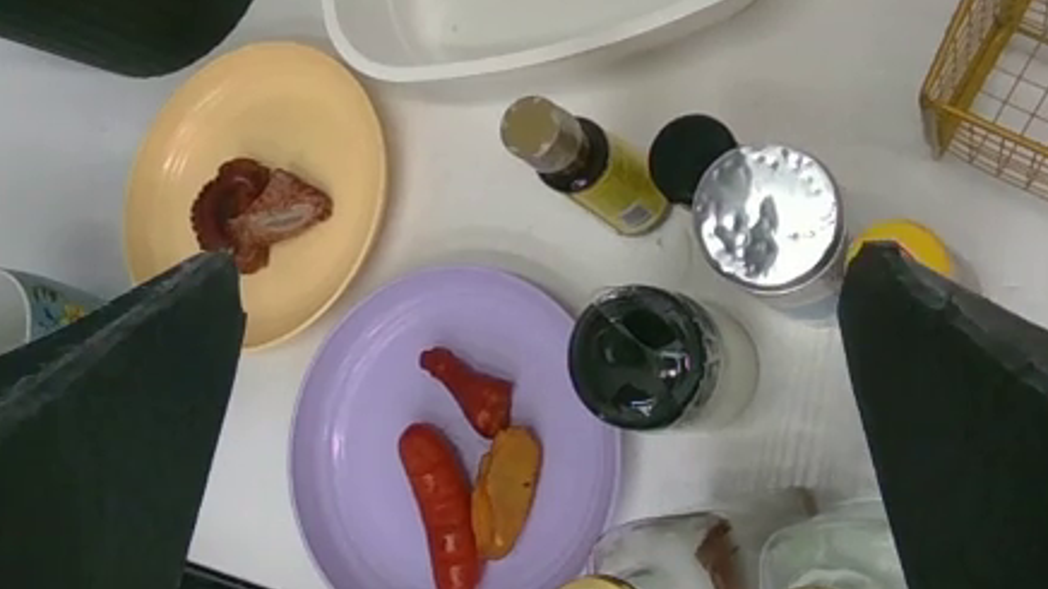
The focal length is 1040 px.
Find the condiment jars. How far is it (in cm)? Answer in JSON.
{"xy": [765, 217], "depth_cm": 39.6}
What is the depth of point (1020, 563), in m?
0.094
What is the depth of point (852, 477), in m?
0.499
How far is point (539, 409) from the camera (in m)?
0.560
